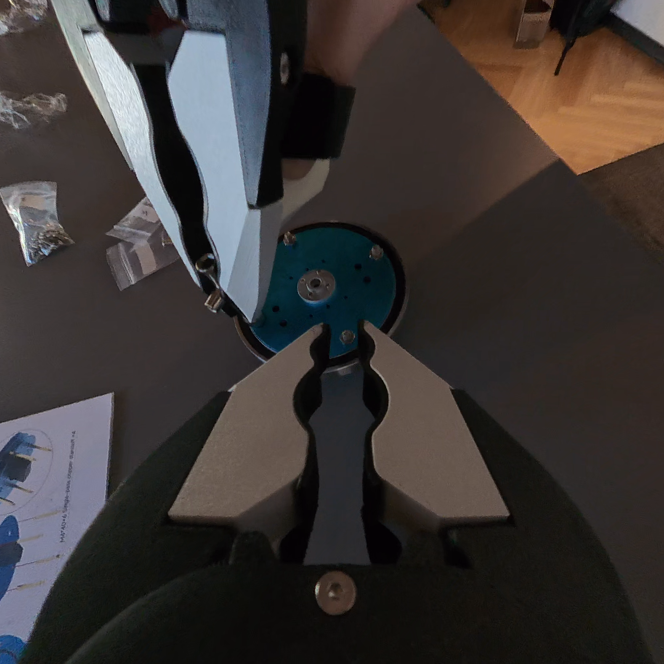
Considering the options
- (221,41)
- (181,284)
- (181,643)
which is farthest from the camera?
(181,284)

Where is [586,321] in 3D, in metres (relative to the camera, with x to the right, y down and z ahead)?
(0.133, -0.004, 0.171)

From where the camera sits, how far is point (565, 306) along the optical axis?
176 millimetres

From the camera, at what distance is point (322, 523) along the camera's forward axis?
151 millimetres

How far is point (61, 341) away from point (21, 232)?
0.107 metres

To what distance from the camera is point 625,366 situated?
0.513ft

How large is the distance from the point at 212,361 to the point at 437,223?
6.43 inches

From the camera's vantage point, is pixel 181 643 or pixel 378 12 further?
pixel 378 12

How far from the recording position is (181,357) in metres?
0.208

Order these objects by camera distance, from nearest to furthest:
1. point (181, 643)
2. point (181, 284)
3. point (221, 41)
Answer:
point (181, 643), point (221, 41), point (181, 284)

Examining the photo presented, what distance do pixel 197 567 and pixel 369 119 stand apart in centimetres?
30.6

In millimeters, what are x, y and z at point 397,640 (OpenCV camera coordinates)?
(9, 41, 42)

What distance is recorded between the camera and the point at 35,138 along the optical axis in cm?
35.2

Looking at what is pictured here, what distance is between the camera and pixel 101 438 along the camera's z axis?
194 mm

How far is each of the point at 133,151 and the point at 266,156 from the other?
63 millimetres

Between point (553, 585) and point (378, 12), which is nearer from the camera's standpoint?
point (553, 585)

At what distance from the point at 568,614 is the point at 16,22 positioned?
71.2cm

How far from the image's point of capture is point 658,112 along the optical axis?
1.756 meters

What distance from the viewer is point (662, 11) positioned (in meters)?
1.836

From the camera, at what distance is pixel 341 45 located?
4.23 inches

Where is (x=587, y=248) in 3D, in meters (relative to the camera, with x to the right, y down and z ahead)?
(0.146, -0.046, 0.190)

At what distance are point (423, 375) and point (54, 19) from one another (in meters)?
0.657
